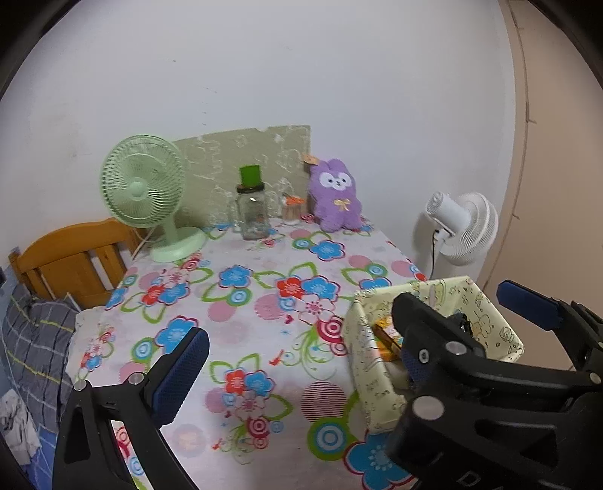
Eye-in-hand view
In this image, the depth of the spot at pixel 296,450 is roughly 0.197 meters.
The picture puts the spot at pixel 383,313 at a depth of 0.290 meters.
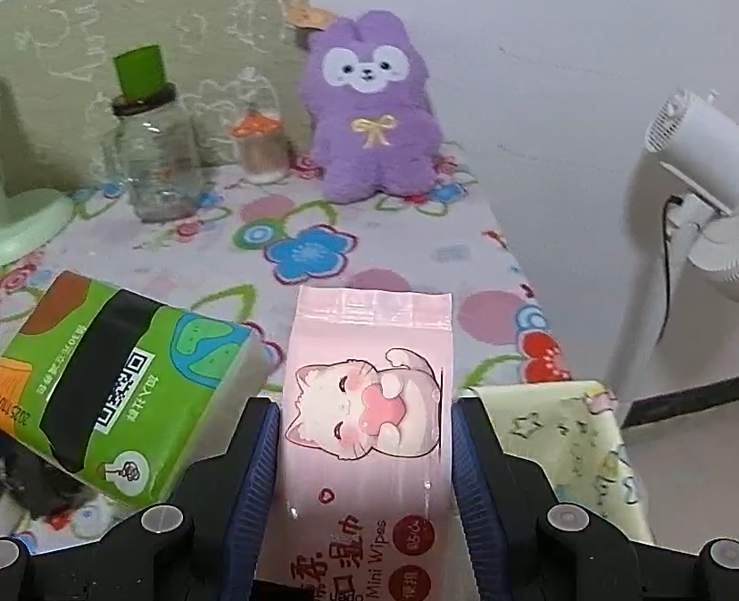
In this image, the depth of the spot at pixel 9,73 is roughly 0.568 meters.
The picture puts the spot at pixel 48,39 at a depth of 0.552 meters.
